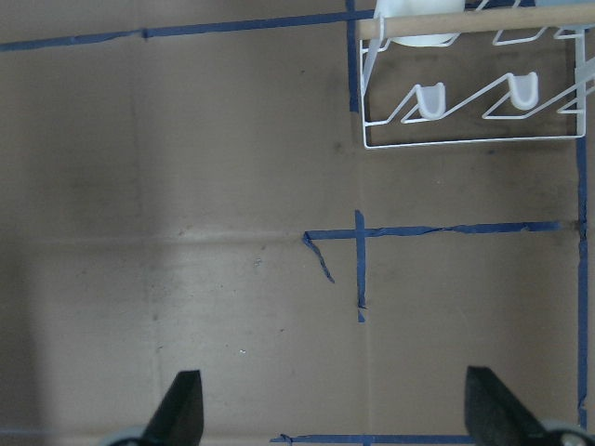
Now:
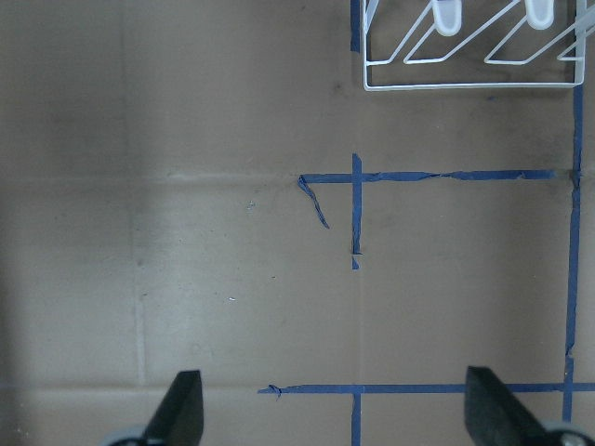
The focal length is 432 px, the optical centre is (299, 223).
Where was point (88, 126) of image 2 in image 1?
[105, 190]
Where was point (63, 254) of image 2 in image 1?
[84, 309]
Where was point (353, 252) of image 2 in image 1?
[359, 305]
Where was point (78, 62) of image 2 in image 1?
[94, 131]
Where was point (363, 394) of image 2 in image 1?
[372, 444]
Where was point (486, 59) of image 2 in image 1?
[484, 116]
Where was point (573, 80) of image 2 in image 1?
[574, 132]
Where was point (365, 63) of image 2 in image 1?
[364, 124]
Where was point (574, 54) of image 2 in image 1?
[575, 107]
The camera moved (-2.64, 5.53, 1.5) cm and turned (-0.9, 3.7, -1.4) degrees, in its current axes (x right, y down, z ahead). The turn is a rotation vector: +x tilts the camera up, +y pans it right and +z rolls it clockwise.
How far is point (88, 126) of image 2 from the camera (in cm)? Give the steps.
Match in image 1: (105, 190)
Lens distortion: small
Without the rotation = (105, 190) rotated by (0.9, -3.7, 1.4) degrees = (71, 177)
Disparity in y = 177 - 126 = 51 px
Pixels from centre = 177 - 223 = -46 px
Depth = (focal length · move down - pixels from centre · move ahead) / disparity = (432 · 5.53 - (-46) · 1.5) / 51 = (2388.96 - (-69)) / 51 = 2457.96 / 51 = 48.2 cm
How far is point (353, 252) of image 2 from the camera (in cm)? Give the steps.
Match in image 1: (359, 305)
Lens distortion: small
Without the rotation = (359, 305) rotated by (0.9, -3.7, 1.4) degrees = (329, 299)
Disparity in y = 299 - 252 = 47 px
Pixels from centre = 299 - 223 = 76 px
Depth = (focal length · move down - pixels from centre · move ahead) / disparity = (432 · 5.53 - 76 · 1.5) / 47 = (2388.96 - 114) / 47 = 2274.96 / 47 = 48.4 cm
